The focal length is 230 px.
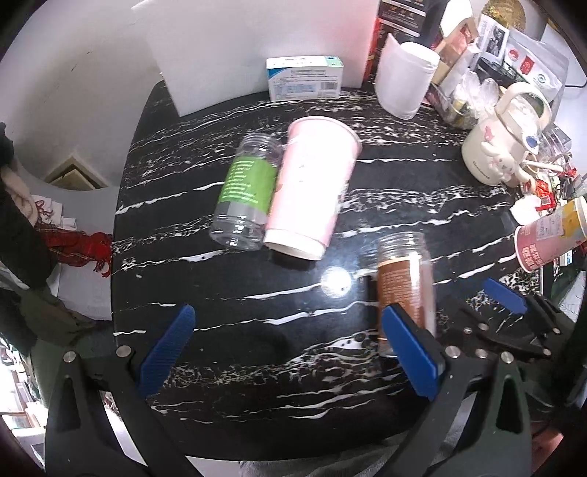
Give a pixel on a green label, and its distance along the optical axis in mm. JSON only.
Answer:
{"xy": [247, 191], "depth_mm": 220}

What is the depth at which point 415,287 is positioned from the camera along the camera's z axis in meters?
0.18

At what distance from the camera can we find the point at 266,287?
24.6 cm

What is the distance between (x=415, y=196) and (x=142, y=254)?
0.39m

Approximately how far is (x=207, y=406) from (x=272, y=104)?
18.18 inches

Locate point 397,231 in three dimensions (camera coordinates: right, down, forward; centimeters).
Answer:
(13.5, -0.4, 26.0)

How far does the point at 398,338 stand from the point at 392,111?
38.0 centimetres

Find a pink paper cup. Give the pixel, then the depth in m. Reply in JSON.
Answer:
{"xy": [311, 184], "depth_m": 0.204}

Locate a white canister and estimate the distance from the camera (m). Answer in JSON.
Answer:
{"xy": [405, 79], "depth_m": 0.257}

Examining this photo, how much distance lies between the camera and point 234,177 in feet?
0.74

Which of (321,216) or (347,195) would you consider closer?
(321,216)

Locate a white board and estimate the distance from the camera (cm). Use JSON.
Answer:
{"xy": [238, 48], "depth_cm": 25.9}

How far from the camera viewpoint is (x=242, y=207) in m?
0.22

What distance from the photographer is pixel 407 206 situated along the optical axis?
271 millimetres

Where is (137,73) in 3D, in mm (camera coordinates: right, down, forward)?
(-397, -423, 371)

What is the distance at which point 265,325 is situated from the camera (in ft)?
0.76

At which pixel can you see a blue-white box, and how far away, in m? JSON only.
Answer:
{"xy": [304, 77], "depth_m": 0.300}

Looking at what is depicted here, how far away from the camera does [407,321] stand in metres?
0.09

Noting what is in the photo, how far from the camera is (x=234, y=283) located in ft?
0.82

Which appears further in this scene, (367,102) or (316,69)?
(367,102)

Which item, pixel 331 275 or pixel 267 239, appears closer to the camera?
pixel 267 239

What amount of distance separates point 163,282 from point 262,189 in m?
0.17

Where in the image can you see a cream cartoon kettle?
(502,147)
